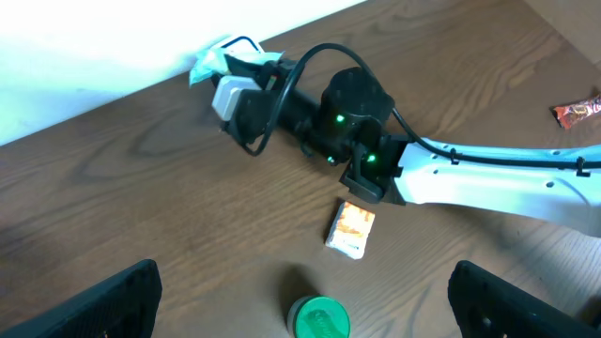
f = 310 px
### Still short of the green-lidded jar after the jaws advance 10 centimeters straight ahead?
Yes

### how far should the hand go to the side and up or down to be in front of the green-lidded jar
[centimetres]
1.8 to the right, then 24.0 down

